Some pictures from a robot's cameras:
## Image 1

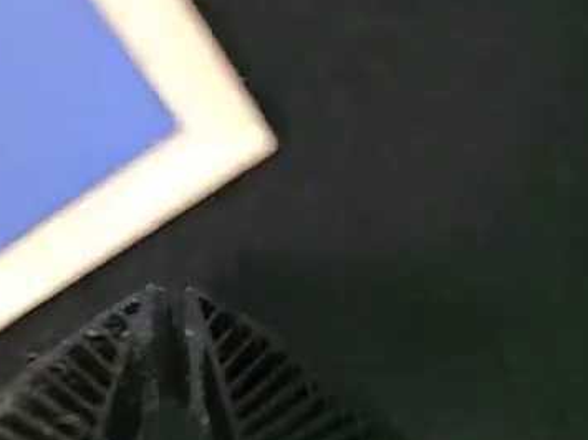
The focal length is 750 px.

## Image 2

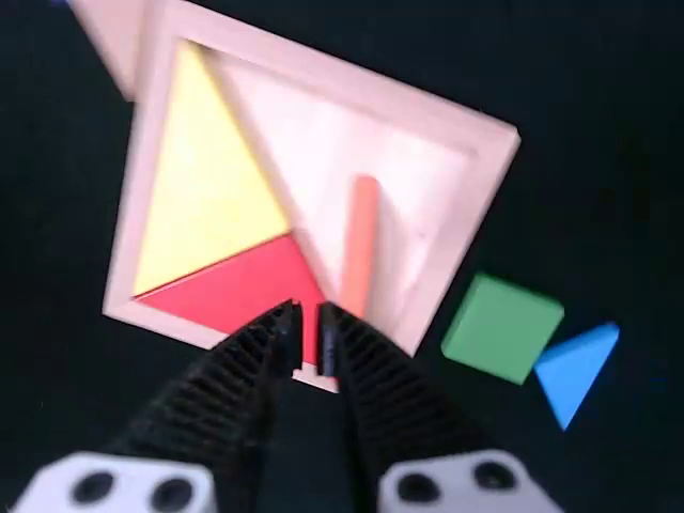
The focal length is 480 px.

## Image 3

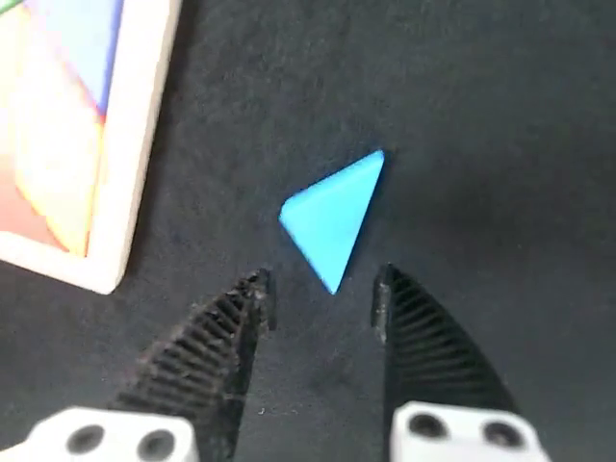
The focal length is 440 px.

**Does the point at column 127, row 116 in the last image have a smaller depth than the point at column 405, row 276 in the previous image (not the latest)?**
Yes.

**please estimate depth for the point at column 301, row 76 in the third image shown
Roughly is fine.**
13 cm.

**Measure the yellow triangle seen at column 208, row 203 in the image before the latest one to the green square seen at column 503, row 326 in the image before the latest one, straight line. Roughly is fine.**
12 cm.

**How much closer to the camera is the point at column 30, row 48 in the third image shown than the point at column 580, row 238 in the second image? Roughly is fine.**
7 cm.

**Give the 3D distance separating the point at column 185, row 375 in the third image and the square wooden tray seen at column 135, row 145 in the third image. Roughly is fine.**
7 cm.

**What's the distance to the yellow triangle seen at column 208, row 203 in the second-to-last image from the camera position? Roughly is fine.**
19 cm.

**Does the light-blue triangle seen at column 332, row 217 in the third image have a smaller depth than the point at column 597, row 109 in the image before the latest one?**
Yes.

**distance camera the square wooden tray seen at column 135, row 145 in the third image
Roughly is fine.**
13 cm.

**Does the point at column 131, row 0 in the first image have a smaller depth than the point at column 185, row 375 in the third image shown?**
No.

